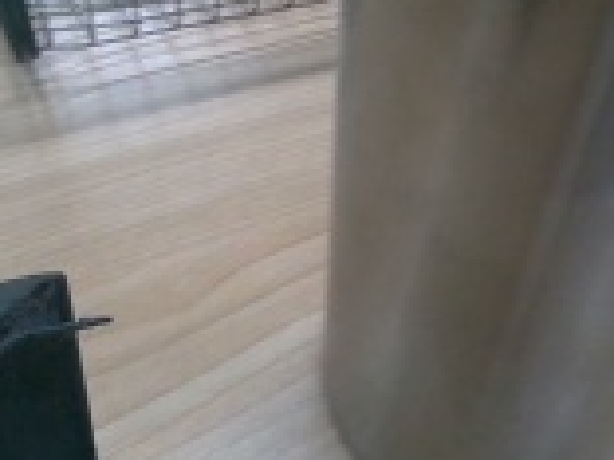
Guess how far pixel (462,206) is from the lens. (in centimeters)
12.1 cm.
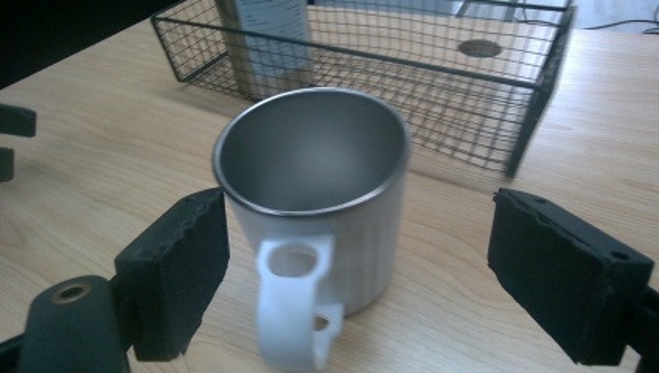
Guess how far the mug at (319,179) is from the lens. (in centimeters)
20.6 cm.
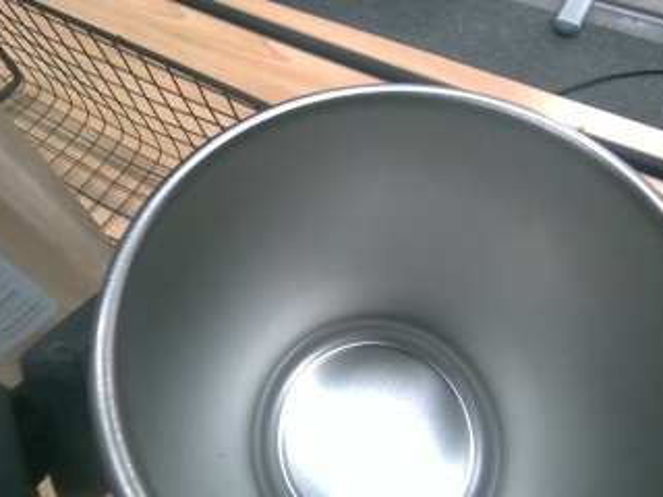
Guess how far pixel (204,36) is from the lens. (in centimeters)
29.2 cm.
